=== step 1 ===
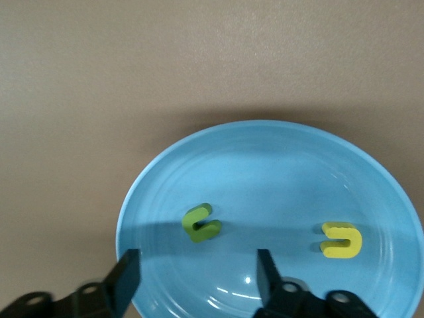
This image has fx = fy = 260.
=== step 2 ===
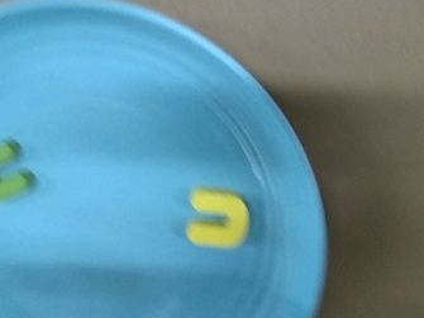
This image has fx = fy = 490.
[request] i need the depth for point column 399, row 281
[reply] 21.7 centimetres
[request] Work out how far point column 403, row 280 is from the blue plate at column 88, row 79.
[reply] 15.8 centimetres
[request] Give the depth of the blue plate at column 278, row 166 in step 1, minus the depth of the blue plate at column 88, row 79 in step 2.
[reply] -3.1 centimetres
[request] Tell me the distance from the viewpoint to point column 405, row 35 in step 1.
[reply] 14.0 centimetres
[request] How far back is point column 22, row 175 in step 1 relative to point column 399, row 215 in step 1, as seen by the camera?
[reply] 6.0 centimetres
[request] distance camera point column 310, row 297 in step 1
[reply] 11.1 centimetres
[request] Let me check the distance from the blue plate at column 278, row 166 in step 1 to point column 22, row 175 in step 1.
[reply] 20.1 centimetres
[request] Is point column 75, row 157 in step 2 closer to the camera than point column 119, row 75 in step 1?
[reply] no
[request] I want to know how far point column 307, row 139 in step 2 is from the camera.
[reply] 20.3 centimetres
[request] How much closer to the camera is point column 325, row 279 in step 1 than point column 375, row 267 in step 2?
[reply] 3.3 centimetres
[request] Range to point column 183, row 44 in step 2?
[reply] 17.6 centimetres
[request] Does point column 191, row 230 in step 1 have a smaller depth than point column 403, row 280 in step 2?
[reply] yes
